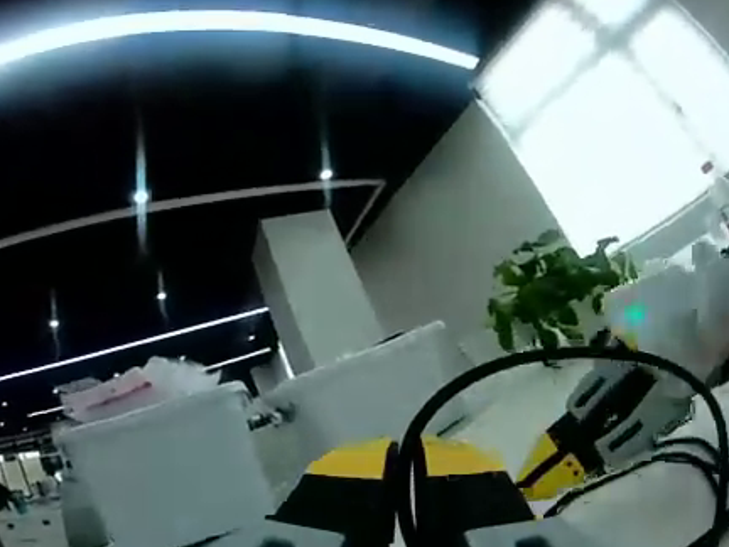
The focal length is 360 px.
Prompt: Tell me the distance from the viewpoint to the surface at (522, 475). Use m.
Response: Around 0.20 metres.

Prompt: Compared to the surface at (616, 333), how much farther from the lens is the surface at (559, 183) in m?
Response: Around 2.12 metres.

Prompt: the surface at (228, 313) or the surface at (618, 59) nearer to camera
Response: The surface at (618, 59).

